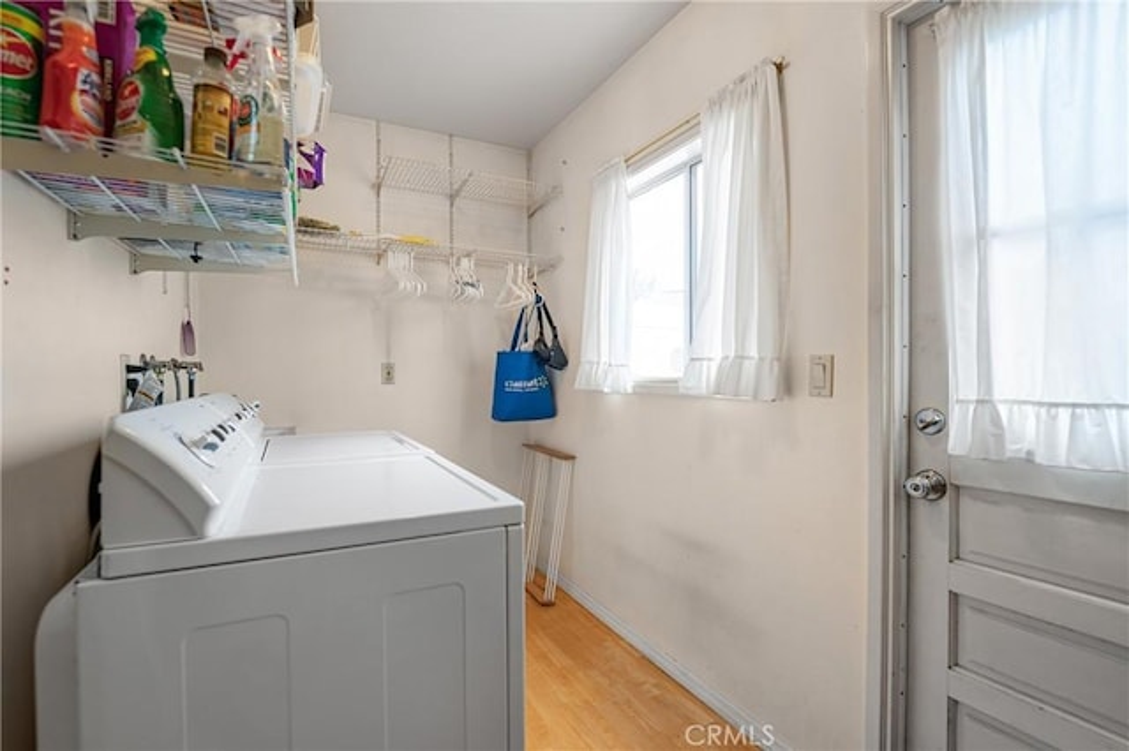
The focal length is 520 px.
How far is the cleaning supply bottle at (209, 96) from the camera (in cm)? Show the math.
Edge pixels: (215, 46), (210, 158)
Actual size ≈ 16.4 cm
Size in pixels = sqrt((215 - 210)^2 + (158 - 46)^2) = 112 px
Distance = focal length * actual size / size in pixels = 520 * 16.4 / 112 = 76.1 cm
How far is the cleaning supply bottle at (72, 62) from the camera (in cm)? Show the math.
Edge pixels: (76, 0), (76, 139)
Actual size ≈ 17.7 cm
Size in pixels = 139 - 0 = 139 px
Distance = focal length * actual size / size in pixels = 520 * 17.7 / 139 = 66.2 cm
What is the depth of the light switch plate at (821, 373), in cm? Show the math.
Edge pixels: (821, 354), (820, 397)
Actual size ≈ 12.6 cm
Size in pixels = sqrt((821 - 820)^2 + (397 - 354)^2) = 43 px
Distance = focal length * actual size / size in pixels = 520 * 12.6 / 43 = 152.4 cm
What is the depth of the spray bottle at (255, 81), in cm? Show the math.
Edge pixels: (260, 15), (258, 163)
Actual size ≈ 22.8 cm
Size in pixels = sqrt((260 - 258)^2 + (163 - 15)^2) = 148 px
Distance = focal length * actual size / size in pixels = 520 * 22.8 / 148 = 80.1 cm
